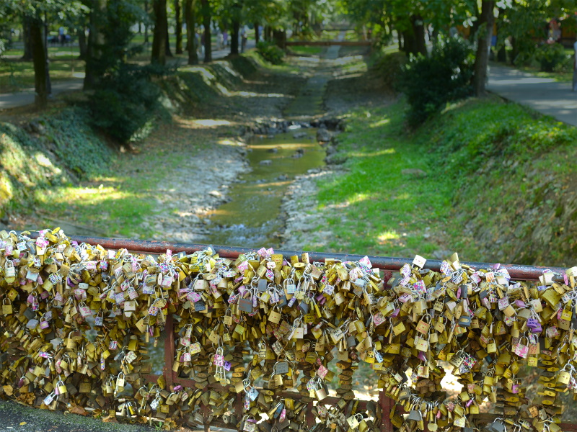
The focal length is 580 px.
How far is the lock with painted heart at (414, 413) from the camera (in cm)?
306.2
